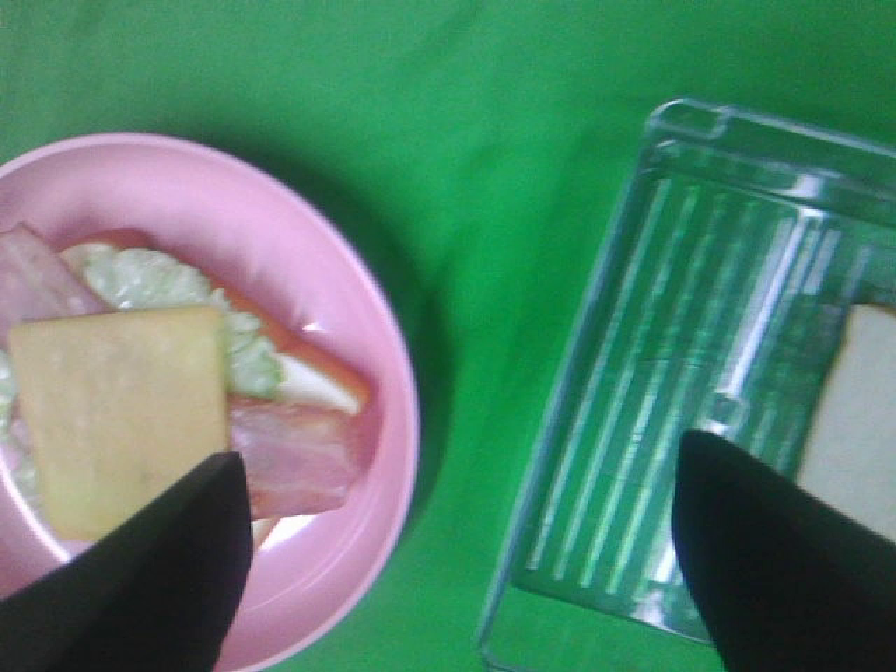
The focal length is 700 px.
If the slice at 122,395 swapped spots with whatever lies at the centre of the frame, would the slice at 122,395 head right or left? right
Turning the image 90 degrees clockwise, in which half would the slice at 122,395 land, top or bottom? top
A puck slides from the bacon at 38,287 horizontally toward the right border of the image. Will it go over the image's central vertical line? yes
